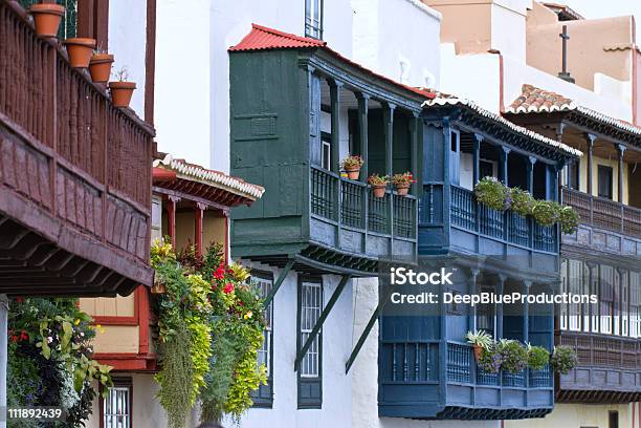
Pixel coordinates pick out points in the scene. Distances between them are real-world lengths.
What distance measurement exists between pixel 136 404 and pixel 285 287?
557 centimetres

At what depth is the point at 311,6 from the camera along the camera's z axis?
2928 centimetres

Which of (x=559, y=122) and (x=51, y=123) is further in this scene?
(x=559, y=122)

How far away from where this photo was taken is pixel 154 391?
22875mm

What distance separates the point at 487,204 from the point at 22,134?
73.3 feet

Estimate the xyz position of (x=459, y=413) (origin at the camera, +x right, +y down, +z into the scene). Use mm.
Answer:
(2355, 3386, 32531)

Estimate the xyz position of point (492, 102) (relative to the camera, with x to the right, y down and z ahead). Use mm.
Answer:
(3421, -2215, 38062)

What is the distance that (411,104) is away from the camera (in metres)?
30.2

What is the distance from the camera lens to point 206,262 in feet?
73.8

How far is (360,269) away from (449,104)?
390 centimetres

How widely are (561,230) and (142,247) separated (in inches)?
904

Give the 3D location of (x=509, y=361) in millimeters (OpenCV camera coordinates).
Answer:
(3332, 2593, 33781)

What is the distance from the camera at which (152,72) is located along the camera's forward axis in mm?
20828

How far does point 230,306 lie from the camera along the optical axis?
22.9 metres

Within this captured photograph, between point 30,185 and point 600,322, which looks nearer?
point 30,185

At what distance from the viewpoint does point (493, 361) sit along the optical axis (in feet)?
109

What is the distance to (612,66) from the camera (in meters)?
45.5

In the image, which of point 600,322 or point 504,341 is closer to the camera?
point 504,341

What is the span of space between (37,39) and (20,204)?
1.22 m

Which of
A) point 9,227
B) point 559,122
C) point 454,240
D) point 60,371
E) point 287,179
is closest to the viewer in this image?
point 9,227

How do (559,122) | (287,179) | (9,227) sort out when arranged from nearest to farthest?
(9,227), (287,179), (559,122)

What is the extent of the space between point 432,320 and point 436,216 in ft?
6.06

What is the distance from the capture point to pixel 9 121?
1092 centimetres
